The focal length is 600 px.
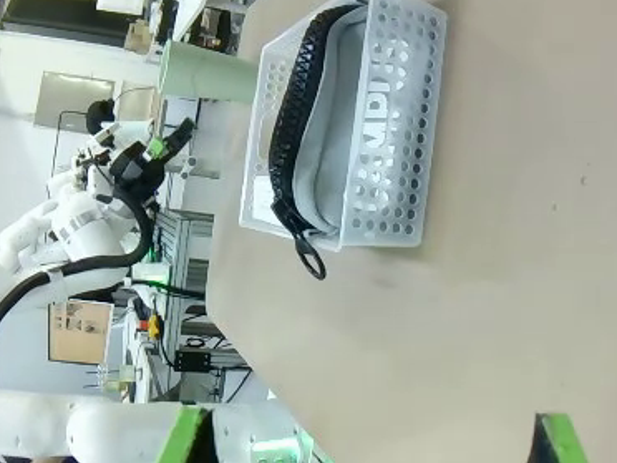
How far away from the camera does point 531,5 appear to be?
36.3 centimetres

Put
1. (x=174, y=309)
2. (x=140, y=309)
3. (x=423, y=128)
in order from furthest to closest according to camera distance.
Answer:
(x=140, y=309) → (x=174, y=309) → (x=423, y=128)

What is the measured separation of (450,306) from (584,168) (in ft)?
0.493

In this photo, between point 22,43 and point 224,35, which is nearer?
point 224,35

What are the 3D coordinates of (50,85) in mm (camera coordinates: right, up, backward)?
(-2409, 1357, -5140)

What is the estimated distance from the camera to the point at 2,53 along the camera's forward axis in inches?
193.04

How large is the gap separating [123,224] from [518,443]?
932mm

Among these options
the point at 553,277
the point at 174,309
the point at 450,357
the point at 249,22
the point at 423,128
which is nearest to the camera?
the point at 553,277

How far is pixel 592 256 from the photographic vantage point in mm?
300

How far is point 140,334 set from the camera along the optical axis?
8.922ft

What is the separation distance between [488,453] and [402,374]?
12.2 cm

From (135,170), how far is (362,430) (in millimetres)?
678

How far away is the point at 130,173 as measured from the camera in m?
1.023

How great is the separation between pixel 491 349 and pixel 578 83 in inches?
6.91

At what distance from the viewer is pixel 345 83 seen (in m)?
0.483

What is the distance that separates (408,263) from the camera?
48.1cm

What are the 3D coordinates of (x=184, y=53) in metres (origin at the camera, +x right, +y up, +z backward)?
(-0.189, 0.269, -0.872)

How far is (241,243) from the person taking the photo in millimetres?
959

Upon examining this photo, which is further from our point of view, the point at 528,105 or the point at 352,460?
the point at 352,460

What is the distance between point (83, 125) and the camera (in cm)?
531.3

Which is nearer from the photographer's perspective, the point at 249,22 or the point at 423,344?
the point at 423,344

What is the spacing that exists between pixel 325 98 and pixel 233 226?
0.560 metres

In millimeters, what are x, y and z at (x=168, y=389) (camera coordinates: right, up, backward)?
(-606, -674, -2477)
